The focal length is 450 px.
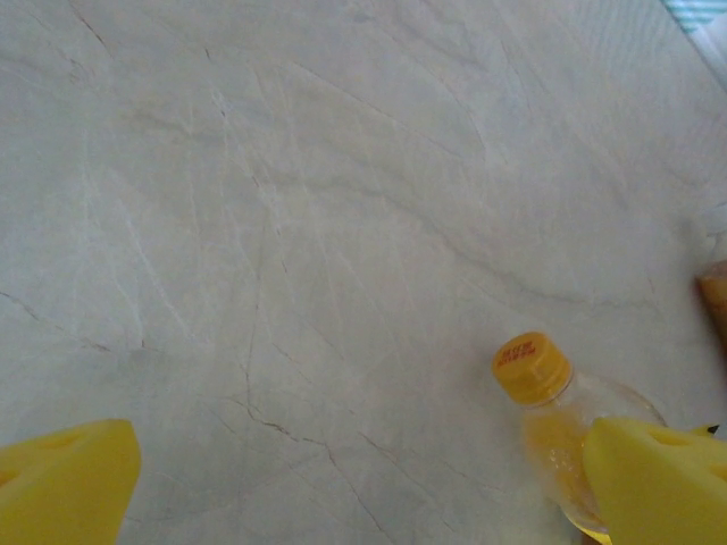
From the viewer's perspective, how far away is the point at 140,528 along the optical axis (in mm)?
151

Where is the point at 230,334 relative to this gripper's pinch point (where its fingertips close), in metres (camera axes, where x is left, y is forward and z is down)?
(0.051, 0.083, -0.011)

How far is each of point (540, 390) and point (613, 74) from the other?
10.66 inches

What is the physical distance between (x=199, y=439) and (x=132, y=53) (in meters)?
0.155

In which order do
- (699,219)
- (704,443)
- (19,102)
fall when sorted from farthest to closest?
(699,219), (19,102), (704,443)

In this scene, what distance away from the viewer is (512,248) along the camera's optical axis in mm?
253

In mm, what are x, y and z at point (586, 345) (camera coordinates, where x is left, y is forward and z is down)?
(-138, 266, 43)

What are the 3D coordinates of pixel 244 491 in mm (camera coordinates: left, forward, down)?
(43, 168, 82)

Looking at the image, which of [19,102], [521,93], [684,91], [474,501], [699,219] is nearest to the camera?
[19,102]

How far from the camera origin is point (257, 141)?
0.643 feet

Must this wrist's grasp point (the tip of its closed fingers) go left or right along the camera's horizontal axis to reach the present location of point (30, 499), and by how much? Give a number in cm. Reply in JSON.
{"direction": "left", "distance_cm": 4.8}

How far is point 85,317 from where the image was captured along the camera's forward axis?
0.155 metres

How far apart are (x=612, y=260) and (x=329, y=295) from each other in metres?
0.205

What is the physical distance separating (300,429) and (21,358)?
0.101 meters

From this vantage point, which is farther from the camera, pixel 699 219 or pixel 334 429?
pixel 699 219

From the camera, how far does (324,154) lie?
0.688ft

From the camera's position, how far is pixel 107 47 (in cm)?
17.5

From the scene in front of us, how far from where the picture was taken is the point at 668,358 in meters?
0.300

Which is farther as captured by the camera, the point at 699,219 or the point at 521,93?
the point at 699,219

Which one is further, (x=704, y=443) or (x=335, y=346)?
(x=335, y=346)

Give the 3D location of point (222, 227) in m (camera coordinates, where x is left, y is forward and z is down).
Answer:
(0.055, 0.182, -0.019)

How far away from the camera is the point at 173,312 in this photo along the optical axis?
16.8 centimetres

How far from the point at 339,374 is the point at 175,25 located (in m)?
0.165

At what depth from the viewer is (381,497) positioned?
19.1 cm

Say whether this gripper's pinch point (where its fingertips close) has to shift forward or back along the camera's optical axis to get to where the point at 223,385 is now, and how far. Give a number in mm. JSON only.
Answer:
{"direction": "forward", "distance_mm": 79}

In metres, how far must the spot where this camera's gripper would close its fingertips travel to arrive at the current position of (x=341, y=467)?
0.104

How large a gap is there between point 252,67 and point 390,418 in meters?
0.170
